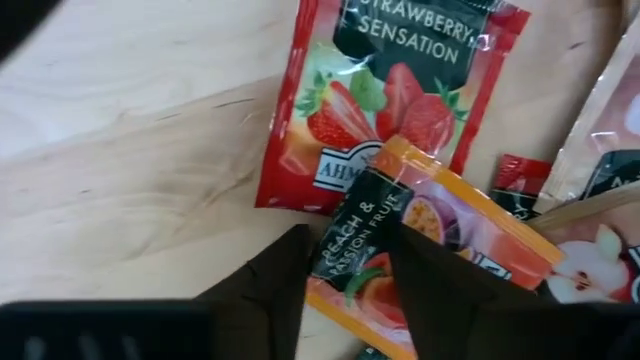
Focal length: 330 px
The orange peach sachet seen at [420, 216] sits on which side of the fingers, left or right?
Right.
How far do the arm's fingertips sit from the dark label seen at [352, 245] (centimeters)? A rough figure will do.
Around 1 cm.
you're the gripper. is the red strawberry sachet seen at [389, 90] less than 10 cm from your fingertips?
Yes.
